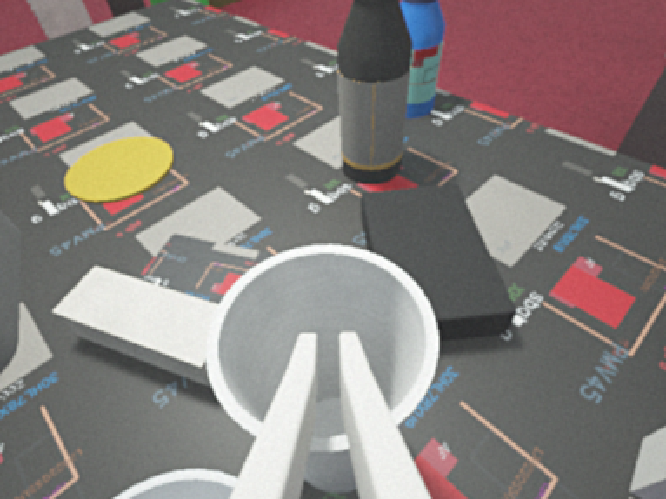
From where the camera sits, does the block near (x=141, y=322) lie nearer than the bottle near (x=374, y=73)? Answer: yes
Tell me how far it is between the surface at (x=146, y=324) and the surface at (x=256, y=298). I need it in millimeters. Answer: roughly 111 millimeters
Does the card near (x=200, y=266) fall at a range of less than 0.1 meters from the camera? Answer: no
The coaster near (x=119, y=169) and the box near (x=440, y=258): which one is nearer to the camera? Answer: the box
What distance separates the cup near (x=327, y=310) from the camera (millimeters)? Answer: roughly 152 millimeters
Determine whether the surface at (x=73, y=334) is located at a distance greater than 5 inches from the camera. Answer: yes
